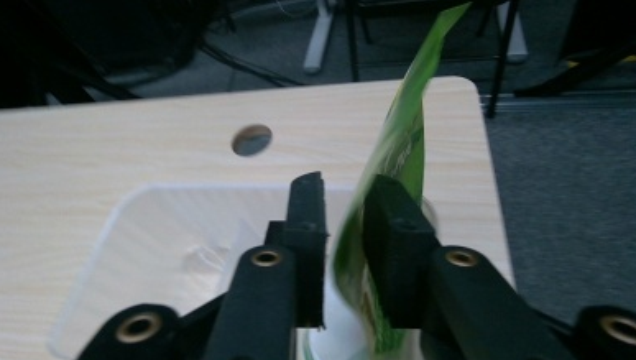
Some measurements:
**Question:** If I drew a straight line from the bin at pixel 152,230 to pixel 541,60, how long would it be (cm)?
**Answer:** 133.9

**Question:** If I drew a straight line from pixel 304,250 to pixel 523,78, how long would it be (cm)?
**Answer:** 132.8

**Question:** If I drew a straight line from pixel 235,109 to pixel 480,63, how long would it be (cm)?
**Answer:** 108.2

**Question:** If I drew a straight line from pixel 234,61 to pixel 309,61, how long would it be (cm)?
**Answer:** 37.6

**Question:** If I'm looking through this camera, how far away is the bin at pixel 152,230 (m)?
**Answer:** 0.297

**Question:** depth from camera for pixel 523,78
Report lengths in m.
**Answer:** 1.168

